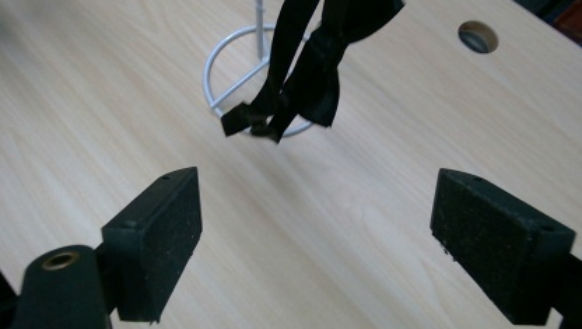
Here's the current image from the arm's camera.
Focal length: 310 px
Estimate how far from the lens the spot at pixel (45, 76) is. 306 millimeters
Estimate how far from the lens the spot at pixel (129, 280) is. 65 millimeters
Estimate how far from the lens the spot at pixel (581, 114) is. 337 millimeters
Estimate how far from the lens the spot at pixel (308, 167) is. 292 millimeters
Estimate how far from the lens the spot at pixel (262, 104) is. 200 millimeters
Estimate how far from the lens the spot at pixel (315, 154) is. 297 millimeters
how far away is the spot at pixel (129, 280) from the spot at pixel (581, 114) 455 millimeters
